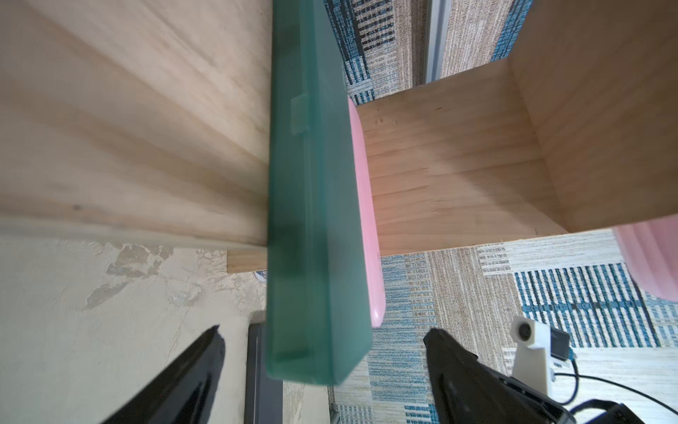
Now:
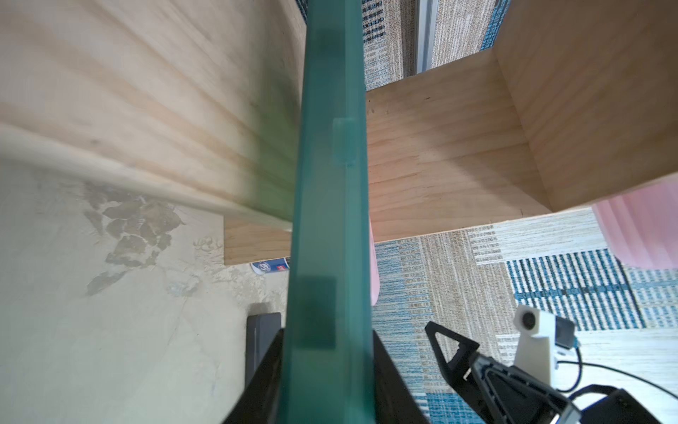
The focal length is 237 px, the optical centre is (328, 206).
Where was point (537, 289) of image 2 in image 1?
[546, 303]
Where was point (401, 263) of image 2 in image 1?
[406, 270]
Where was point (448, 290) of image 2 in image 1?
[453, 300]
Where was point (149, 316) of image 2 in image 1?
[150, 327]
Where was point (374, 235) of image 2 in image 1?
[381, 249]
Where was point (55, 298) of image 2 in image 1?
[55, 310]
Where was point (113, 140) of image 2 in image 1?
[99, 201]
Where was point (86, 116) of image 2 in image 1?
[67, 179]
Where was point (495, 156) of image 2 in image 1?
[508, 171]
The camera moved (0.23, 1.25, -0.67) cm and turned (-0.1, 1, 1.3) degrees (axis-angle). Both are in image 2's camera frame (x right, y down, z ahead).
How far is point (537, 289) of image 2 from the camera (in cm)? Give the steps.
Match in image 1: (546, 303)
Lens distortion: small
Without the rotation = (546, 303) rotated by (0.1, -1, -1.3) degrees = (540, 296)
Disparity in y = 296 - 289 = 7 px, too small to triangulate
Estimated depth ≈ 58.3 cm
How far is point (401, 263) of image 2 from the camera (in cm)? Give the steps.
Match in image 1: (406, 270)
Lens distortion: small
Without the rotation = (406, 270) rotated by (0.1, -1, -1.3) degrees = (403, 267)
Disparity in y = 267 - 263 = 4 px, too small to triangulate
Estimated depth ≈ 69.9 cm
